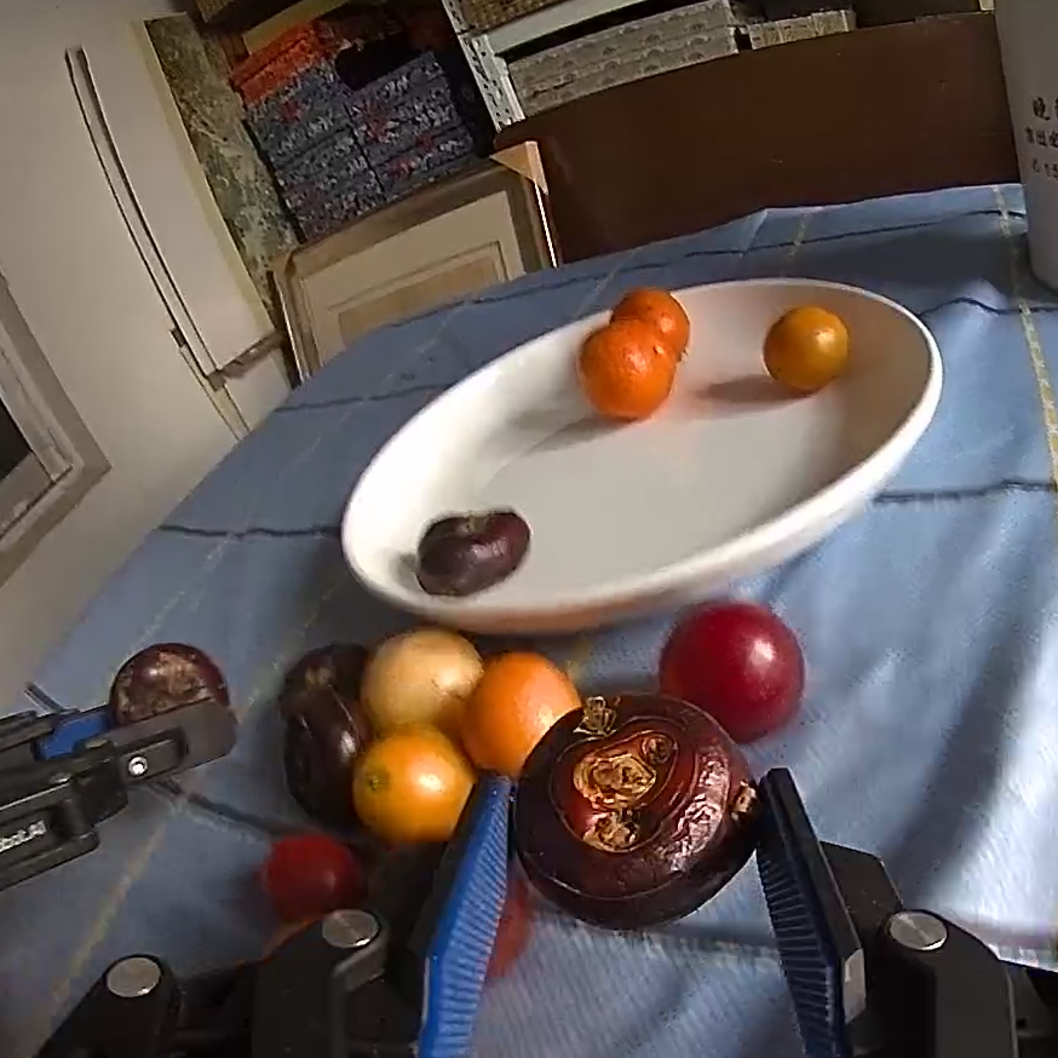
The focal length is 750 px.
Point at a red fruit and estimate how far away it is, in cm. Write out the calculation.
Position in the image: (729, 657)
Edges: (675, 624), (798, 705)
Apparent size = √((798 − 675)² + (705 − 624)²) = 147 px
Real size ≈ 3.8 cm
Depth = focal length × real size / apparent size = 750 × 3.8 / 147 = 19.4 cm
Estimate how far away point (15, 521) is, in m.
0.994
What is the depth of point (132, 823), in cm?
25.9
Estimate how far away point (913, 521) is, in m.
0.245
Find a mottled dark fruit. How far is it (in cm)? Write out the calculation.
Position in the image: (634, 794)
Edges: (547, 896), (718, 725)
Apparent size = √((718 − 547)² + (896 − 725)²) = 242 px
Real size ≈ 4.0 cm
Depth = focal length × real size / apparent size = 750 × 4.0 / 242 = 12.4 cm
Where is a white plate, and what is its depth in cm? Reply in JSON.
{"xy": [642, 516], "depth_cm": 29.0}
